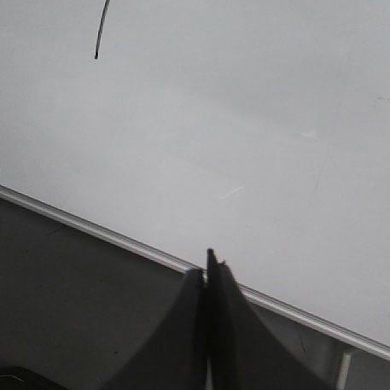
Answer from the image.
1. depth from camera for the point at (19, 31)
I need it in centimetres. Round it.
42 cm
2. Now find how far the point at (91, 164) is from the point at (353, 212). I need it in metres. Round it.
0.28 m
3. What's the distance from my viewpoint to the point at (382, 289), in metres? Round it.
0.43 m
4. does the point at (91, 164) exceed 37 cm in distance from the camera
Yep
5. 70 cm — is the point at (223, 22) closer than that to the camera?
Yep
